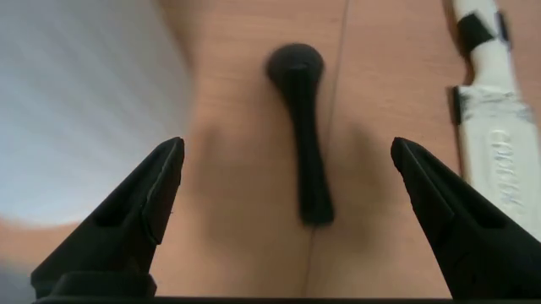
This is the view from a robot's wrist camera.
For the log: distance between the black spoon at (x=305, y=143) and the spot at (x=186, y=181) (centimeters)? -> Roughly 9.3 cm in a straight line.
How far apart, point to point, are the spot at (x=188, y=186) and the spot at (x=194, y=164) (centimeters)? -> Roughly 1.7 cm.
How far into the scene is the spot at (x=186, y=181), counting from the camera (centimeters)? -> About 20.6 cm from the camera.
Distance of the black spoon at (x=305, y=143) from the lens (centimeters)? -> 17.9 cm.
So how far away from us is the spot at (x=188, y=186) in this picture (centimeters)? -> I'd say 20.5 cm.
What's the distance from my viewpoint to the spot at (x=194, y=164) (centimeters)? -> It's about 21.0 cm away.
